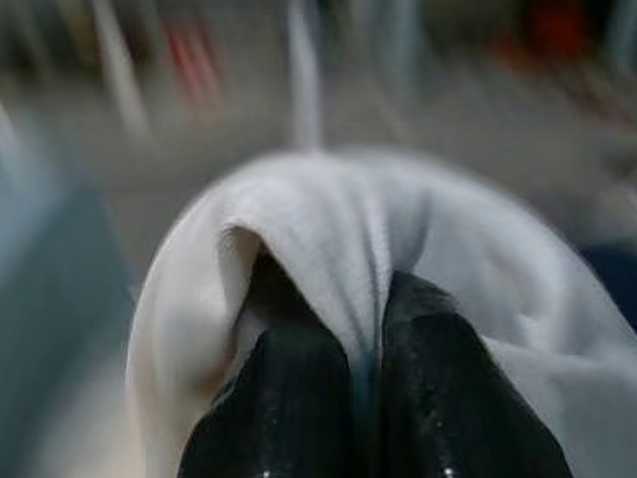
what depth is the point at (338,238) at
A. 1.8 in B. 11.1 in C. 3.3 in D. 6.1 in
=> C. 3.3 in
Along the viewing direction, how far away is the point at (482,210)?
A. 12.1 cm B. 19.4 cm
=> A. 12.1 cm
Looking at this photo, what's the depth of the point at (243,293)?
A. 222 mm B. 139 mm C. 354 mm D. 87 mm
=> D. 87 mm
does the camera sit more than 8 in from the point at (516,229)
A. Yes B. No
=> B. No
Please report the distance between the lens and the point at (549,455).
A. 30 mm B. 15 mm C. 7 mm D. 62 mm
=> D. 62 mm
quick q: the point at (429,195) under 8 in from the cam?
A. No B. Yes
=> B. Yes
